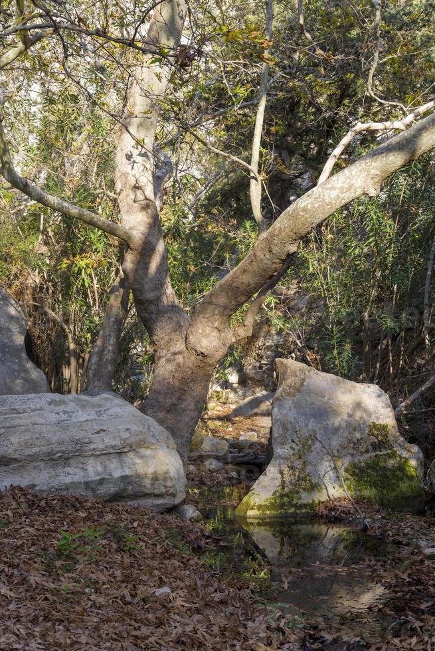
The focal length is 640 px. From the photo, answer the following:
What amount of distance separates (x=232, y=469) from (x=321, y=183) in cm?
436

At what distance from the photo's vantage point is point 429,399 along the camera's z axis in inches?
356

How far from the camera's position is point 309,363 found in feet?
35.3

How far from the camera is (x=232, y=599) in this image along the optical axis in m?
4.39

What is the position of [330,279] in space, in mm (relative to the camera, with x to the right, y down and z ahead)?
(1701, -685, 9680)

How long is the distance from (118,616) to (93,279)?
6.73m

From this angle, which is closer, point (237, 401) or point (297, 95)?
point (297, 95)

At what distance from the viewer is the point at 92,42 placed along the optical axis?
7.72 metres

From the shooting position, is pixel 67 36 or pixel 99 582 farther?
pixel 67 36

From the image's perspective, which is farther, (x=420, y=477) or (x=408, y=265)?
(x=408, y=265)

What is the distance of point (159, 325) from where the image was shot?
308 inches

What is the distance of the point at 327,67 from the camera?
11000 mm

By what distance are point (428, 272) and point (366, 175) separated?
2864mm

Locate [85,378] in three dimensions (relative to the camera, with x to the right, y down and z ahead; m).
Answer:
(-2.05, 0.83, 9.98)

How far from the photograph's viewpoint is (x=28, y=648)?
3.07 metres

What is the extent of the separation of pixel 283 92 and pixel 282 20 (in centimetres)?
137

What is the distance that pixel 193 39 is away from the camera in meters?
6.55

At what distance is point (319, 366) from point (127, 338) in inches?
124

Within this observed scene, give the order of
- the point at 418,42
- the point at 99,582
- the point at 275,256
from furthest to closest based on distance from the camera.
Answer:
1. the point at 418,42
2. the point at 275,256
3. the point at 99,582

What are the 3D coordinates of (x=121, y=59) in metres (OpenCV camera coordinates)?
(-1.13, -3.13, 7.55)

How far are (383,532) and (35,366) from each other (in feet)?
17.9

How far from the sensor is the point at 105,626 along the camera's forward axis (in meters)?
3.51

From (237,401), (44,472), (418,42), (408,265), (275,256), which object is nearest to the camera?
(44,472)
